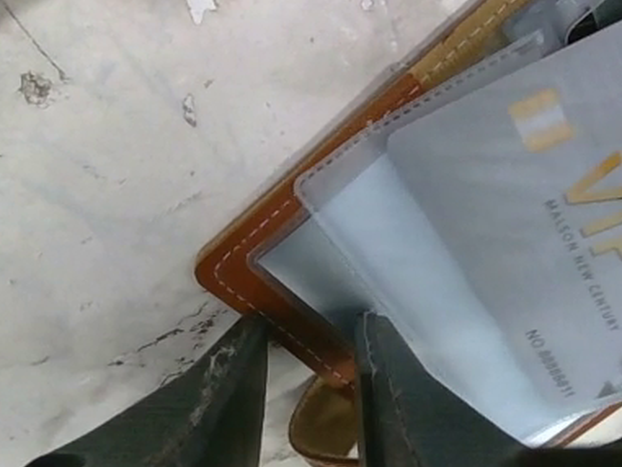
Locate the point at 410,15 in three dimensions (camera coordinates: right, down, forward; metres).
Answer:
(0.018, -0.038, 0.124)

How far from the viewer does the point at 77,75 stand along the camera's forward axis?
0.121 meters

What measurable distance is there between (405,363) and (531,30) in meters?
0.063

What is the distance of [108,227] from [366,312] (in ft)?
0.178

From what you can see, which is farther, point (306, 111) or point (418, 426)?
point (306, 111)

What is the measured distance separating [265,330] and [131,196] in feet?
0.126

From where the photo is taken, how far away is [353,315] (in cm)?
15.1

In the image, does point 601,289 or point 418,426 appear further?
point 601,289

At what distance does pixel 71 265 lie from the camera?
0.138m

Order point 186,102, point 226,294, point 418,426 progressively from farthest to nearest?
1. point 226,294
2. point 186,102
3. point 418,426

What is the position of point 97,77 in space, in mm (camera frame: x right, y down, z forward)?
(-36, -26, 121)

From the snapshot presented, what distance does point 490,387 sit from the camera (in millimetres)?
161

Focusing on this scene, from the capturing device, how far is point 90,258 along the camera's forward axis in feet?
0.452

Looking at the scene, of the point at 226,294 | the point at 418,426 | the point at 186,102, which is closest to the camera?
the point at 418,426

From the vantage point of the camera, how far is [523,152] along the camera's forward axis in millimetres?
127

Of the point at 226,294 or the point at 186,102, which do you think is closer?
the point at 186,102

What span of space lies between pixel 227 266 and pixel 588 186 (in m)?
0.071

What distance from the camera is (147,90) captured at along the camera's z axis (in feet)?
0.406

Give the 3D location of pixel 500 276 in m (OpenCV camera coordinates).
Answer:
(0.039, 0.009, 0.144)

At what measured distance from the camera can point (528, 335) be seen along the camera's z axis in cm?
15.2

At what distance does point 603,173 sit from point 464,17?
0.038 metres

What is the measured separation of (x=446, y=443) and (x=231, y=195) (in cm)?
7.2

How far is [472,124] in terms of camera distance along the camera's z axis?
125 millimetres
